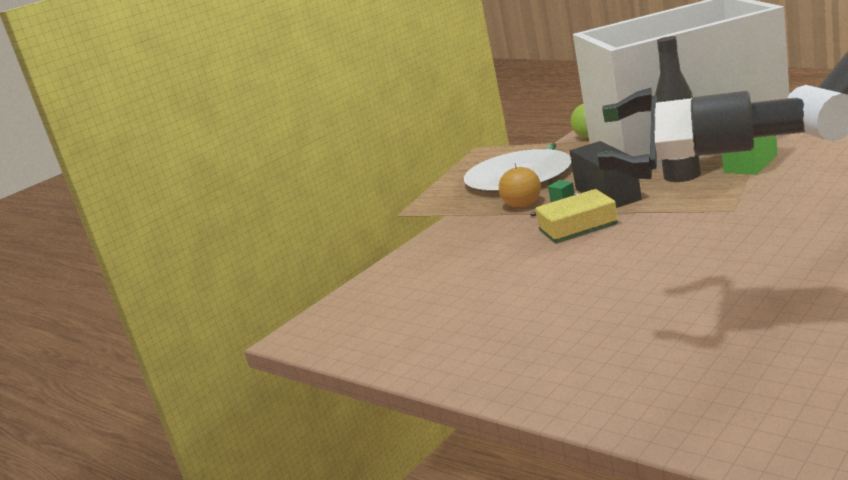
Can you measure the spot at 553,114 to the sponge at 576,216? 3.06m
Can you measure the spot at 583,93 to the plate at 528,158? 0.16m
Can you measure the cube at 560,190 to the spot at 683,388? 0.58m
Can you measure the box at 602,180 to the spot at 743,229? 0.24m
